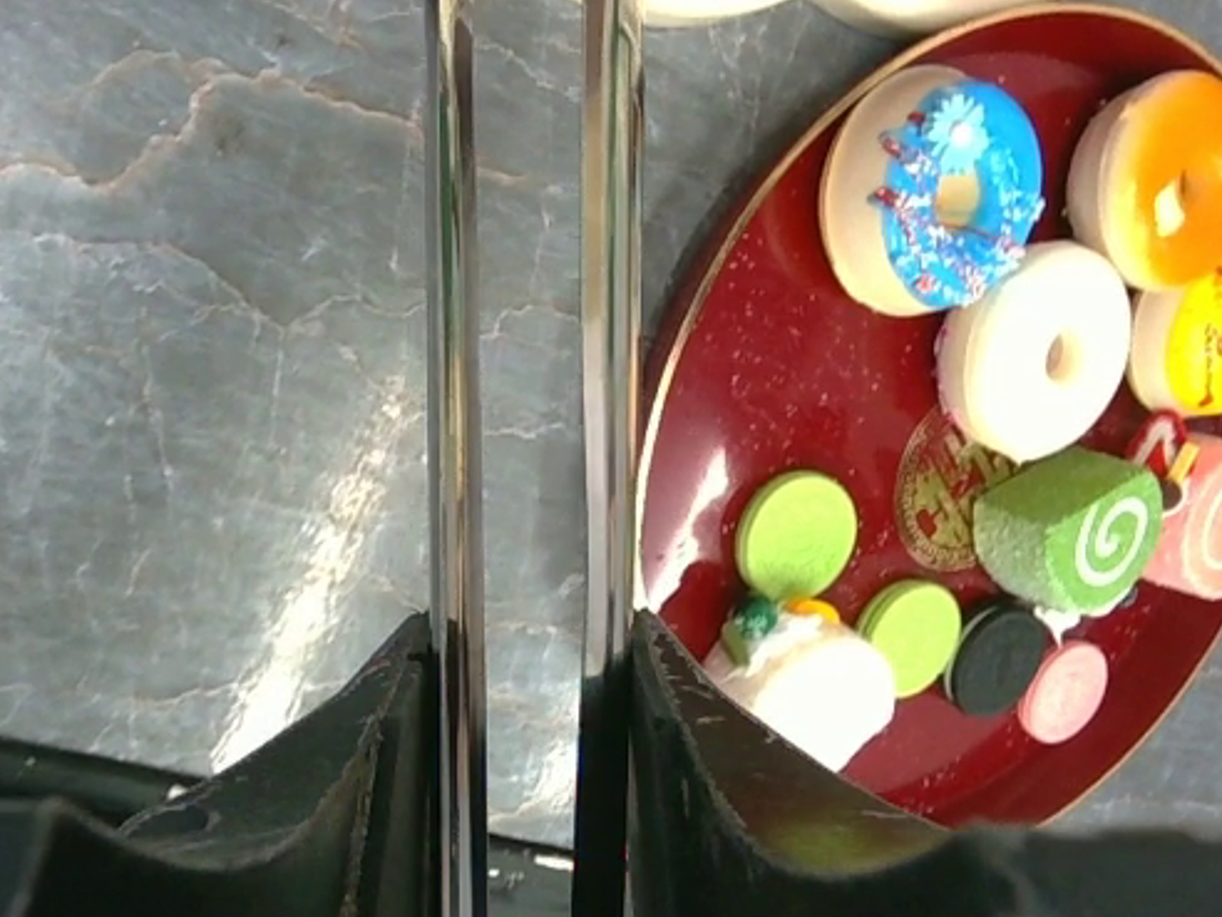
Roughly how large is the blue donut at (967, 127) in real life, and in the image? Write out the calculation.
True size: about 5.8 cm
Edges: (931, 89), (987, 285)
Apparent size = sqrt((987 - 931)^2 + (285 - 89)^2) = 204 px
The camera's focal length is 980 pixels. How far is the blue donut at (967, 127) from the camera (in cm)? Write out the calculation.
Depth = focal length * true size / apparent size = 980 * 5.8 / 204 = 27.9 cm
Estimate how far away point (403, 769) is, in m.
0.09
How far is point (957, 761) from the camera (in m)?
0.39
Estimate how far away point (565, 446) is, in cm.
28.6
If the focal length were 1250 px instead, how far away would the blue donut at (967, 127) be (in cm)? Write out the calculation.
Depth = focal length * true size / apparent size = 1250 * 5.8 / 204 = 35.5 cm
